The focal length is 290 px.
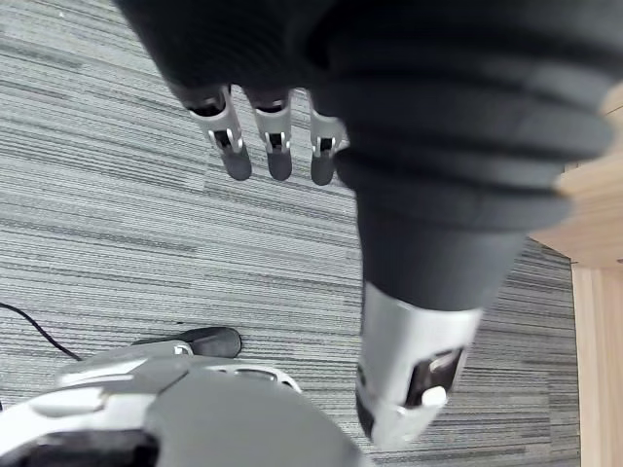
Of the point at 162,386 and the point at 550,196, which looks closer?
the point at 550,196

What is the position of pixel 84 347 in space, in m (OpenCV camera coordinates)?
(-0.389, 0.176, 0.487)

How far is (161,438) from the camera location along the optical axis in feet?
0.346

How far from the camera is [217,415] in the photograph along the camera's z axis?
112 millimetres

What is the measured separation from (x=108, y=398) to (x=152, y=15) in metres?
0.146

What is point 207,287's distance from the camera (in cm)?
56.2

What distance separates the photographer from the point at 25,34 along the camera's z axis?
0.524 meters

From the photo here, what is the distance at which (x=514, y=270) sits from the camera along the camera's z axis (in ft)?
2.713

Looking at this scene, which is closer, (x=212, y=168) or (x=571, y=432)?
(x=212, y=168)

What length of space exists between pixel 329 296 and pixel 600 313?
79.5 cm

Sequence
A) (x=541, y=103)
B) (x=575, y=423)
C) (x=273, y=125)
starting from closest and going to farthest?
(x=541, y=103)
(x=273, y=125)
(x=575, y=423)

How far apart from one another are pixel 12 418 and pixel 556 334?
3.610 ft

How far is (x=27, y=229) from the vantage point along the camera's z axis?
0.485m

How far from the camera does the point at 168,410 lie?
0.387ft

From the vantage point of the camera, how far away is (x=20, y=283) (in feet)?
1.546

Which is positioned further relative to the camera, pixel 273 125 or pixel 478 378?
pixel 478 378

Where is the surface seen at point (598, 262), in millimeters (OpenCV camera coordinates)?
(802, 60, 841)

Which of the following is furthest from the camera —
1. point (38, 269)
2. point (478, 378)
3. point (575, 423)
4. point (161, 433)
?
point (575, 423)

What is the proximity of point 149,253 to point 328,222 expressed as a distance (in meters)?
0.360

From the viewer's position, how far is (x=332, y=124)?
13.6cm

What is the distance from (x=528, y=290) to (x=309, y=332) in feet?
2.139

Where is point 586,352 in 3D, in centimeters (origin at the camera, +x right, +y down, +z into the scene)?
(75.2, 31.3, 82.1)

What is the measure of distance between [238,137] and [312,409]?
0.130 metres
